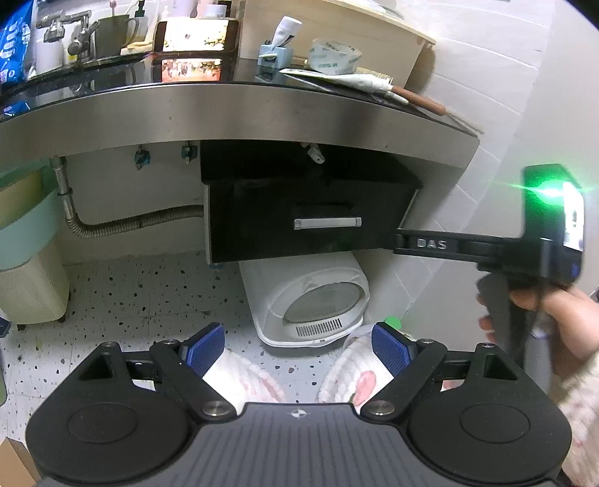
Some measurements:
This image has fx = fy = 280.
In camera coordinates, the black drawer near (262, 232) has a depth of 53 centimetres.
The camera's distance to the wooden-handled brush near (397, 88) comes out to 39 centimetres.
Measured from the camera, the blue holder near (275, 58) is 35 centimetres away.
